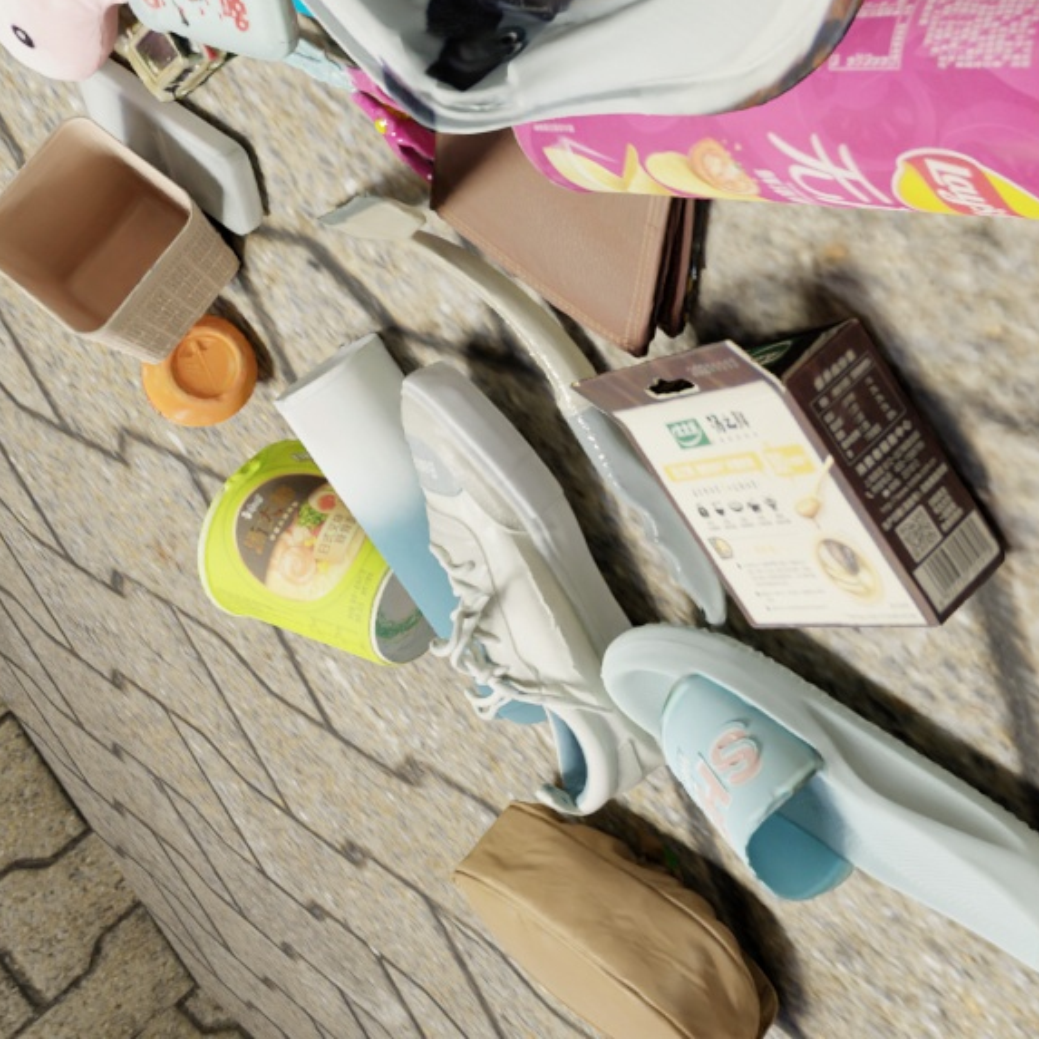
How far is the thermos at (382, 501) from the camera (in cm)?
86.4
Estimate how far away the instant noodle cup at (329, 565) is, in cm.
95.4
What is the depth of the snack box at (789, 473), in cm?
60.3
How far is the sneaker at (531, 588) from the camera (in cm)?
79.7
